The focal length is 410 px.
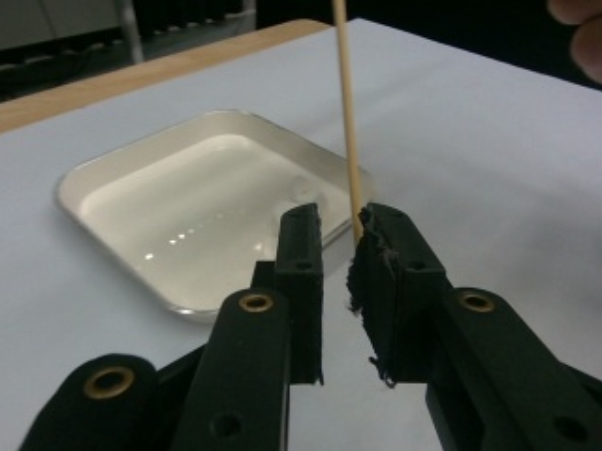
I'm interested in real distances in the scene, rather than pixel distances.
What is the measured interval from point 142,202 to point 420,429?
0.201m

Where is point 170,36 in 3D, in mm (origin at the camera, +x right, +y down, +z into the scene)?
(-682, -986, 2122)

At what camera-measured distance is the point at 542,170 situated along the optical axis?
12.28 inches

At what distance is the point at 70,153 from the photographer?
0.971ft

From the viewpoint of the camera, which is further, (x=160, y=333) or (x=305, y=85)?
(x=305, y=85)

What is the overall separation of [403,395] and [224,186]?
169 mm

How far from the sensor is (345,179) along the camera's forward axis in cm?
27.2

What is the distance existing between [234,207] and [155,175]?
6.5cm

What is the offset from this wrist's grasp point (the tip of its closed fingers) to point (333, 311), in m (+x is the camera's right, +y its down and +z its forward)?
(0.007, 0.036, 0.093)

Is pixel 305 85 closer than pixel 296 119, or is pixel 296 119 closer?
pixel 296 119

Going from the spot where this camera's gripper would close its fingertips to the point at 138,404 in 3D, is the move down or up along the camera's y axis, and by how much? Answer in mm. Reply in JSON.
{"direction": "down", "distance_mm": 16}

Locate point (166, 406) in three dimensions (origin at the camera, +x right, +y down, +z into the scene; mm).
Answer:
(-20, 27, 61)

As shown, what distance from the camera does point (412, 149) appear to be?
1.060 ft

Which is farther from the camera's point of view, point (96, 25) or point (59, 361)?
point (96, 25)

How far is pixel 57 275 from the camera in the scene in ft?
0.703

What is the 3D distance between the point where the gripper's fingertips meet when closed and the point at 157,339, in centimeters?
11.8

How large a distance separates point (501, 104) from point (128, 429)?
42.8 centimetres

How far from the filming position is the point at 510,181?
0.299 metres

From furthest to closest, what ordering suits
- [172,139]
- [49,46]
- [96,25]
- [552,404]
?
[49,46] > [96,25] > [172,139] > [552,404]

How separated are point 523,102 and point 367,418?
1.185 ft

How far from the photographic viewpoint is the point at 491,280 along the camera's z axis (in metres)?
0.227

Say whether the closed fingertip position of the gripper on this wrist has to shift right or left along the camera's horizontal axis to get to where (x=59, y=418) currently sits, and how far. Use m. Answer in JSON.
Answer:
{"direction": "left", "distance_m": 0.041}

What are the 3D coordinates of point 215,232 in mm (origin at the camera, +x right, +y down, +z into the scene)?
(-50, 4, 242)

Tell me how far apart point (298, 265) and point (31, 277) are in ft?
0.640

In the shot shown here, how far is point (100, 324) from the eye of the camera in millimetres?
194

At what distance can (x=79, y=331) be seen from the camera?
0.625ft

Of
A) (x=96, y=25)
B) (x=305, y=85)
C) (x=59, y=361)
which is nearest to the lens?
(x=59, y=361)
